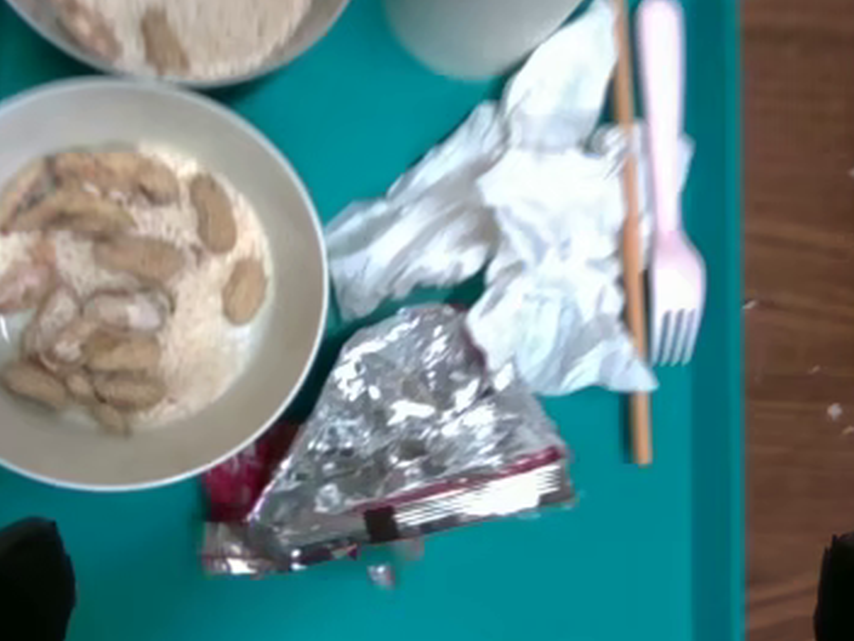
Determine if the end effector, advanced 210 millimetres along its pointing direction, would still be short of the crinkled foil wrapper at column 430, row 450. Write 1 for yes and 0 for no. 0
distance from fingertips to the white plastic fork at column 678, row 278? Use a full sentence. The separation between the fingertips and the white plastic fork at column 678, row 278 measures 256 millimetres.
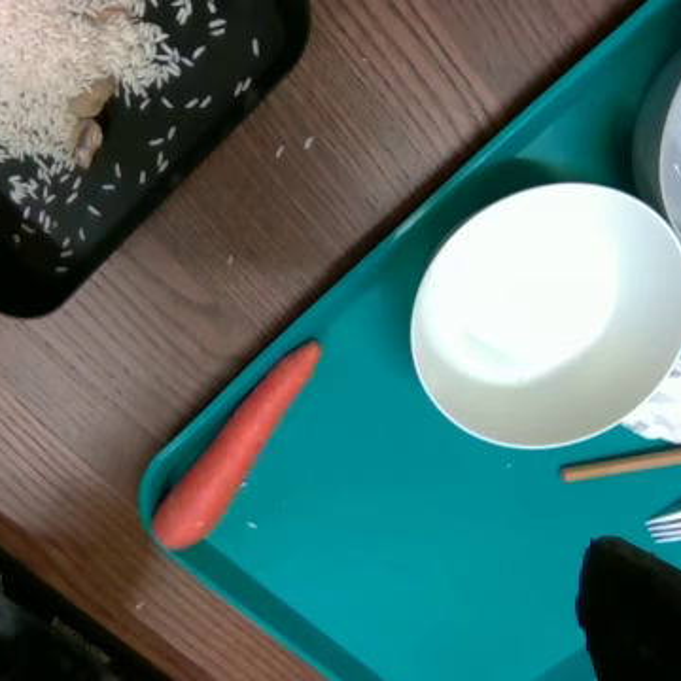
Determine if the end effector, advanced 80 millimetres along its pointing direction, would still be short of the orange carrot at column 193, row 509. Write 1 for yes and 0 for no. 1
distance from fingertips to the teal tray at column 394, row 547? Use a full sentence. The separation between the fingertips and the teal tray at column 394, row 547 measures 284 millimetres.
